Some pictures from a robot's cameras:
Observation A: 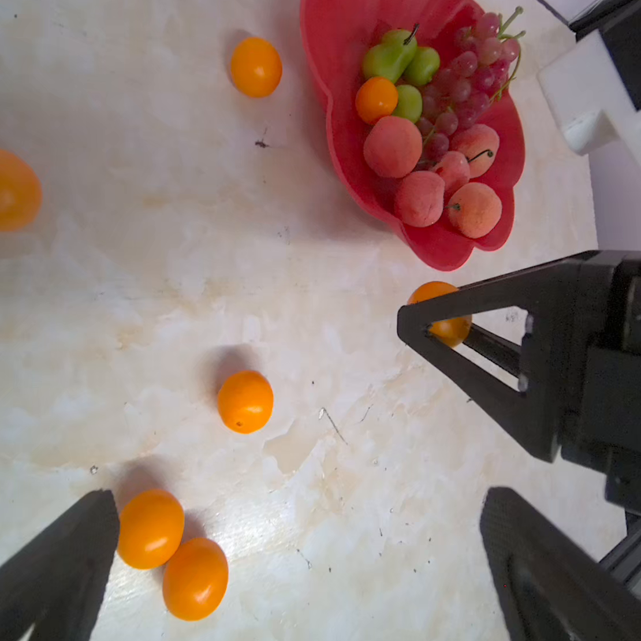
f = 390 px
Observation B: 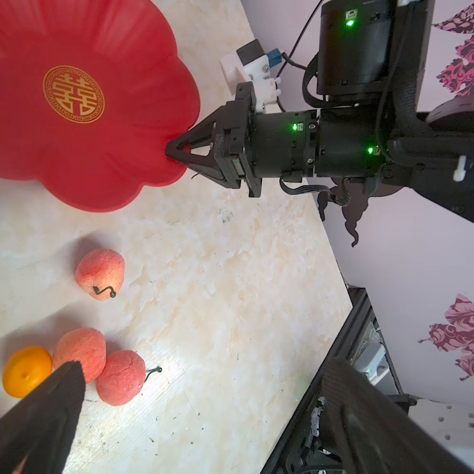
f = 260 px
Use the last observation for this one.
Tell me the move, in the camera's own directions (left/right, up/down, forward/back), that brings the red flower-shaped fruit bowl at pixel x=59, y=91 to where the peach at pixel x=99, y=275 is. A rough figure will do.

Right: 6 cm, then down: 17 cm, then back: 4 cm

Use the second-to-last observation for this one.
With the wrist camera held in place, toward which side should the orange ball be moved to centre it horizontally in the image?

Right

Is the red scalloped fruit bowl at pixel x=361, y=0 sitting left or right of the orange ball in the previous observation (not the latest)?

Right

